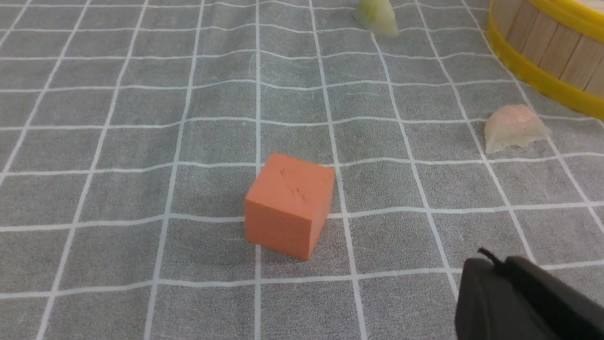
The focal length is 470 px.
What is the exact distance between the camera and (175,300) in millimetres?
220

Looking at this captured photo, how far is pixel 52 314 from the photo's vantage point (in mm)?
212

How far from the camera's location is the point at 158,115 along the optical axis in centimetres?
31.0

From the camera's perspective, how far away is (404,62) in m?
0.370

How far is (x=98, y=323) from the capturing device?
8.28 inches

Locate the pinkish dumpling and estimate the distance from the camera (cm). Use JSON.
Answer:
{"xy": [515, 128], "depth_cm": 31.7}

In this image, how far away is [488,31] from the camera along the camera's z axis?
1.319ft

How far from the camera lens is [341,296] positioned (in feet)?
0.739

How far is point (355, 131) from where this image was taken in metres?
0.311

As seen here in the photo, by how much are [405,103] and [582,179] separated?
123mm

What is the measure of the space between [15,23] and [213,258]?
27.6 centimetres

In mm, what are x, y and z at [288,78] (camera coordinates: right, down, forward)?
(-10, -67, 347)

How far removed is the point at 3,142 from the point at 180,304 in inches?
6.22

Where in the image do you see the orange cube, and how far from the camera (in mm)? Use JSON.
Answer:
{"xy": [289, 205], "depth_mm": 218}

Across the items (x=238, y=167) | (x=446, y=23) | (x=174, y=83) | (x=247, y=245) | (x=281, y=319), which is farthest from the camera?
(x=446, y=23)

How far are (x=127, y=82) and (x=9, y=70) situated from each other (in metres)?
0.082

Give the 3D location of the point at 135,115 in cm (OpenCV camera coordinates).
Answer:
(-10.7, -3.5, 30.9)

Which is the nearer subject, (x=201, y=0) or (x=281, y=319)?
(x=281, y=319)

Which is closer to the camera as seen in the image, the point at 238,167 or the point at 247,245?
the point at 247,245
